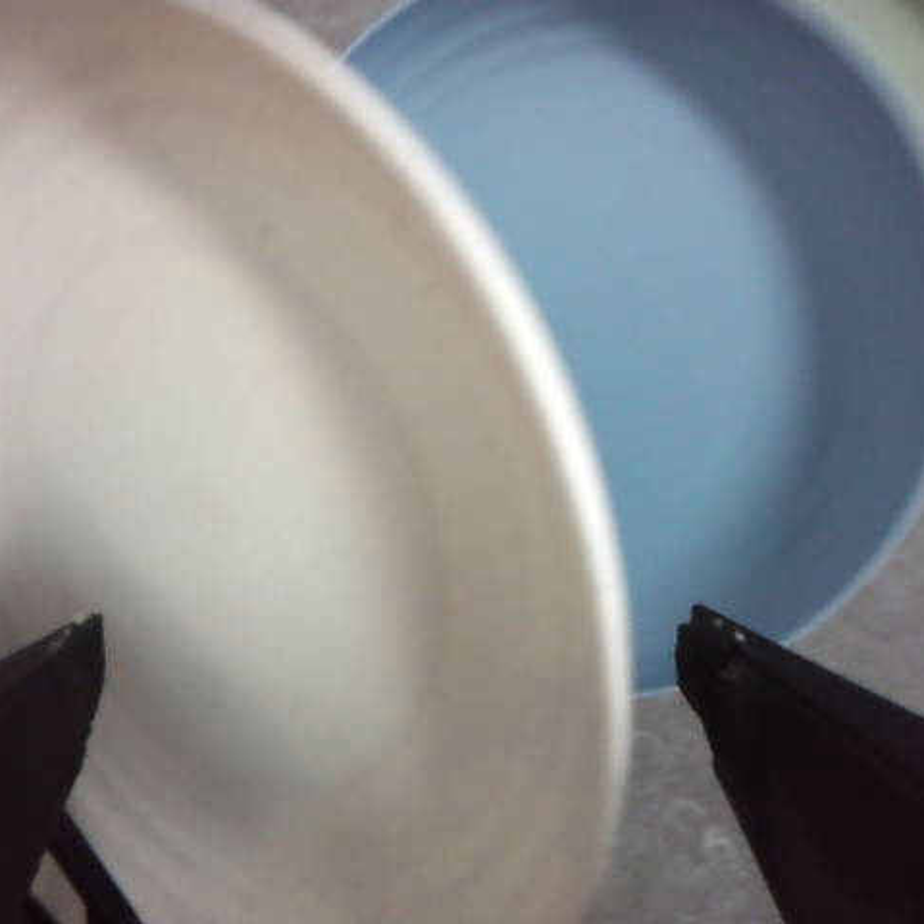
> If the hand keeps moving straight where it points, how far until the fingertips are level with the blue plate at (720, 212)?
Something like 117 mm.
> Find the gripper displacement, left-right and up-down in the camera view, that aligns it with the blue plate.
Shift it 83 mm to the right and 53 mm up.
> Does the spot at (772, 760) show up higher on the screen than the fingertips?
No.
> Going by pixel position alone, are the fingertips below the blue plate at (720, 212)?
Yes.
